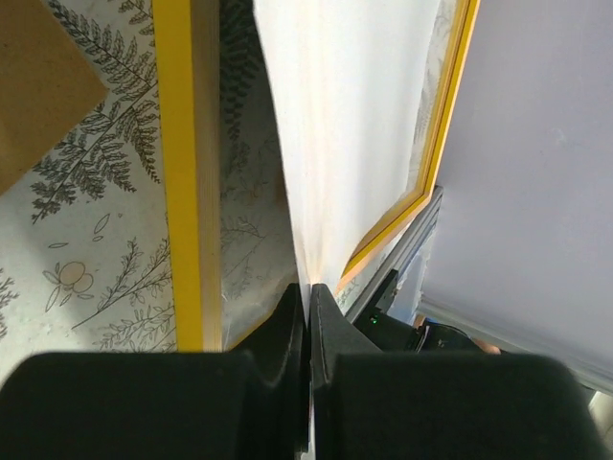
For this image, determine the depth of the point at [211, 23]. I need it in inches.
6.1 inches
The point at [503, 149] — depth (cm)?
63.4 centimeters
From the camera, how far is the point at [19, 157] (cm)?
12.8 centimeters
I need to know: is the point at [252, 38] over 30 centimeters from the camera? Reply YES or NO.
NO
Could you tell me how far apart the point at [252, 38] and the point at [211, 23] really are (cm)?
5.1 centimeters
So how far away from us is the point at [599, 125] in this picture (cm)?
54.6 centimeters
